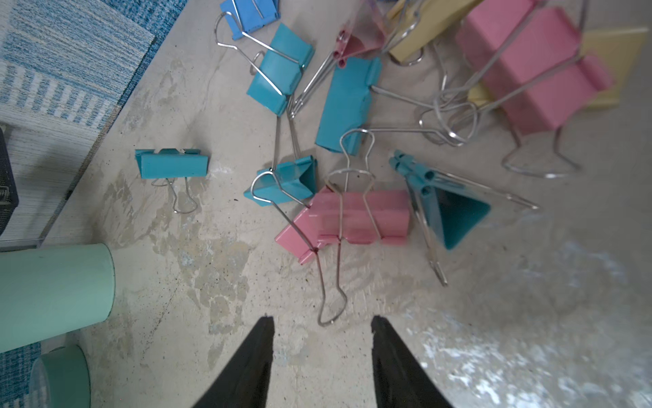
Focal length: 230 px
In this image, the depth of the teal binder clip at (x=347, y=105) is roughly 5.3 inches.
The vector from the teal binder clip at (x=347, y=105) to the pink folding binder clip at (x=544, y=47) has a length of 3.3 inches.
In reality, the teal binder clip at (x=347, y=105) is 1.0 inches wide.
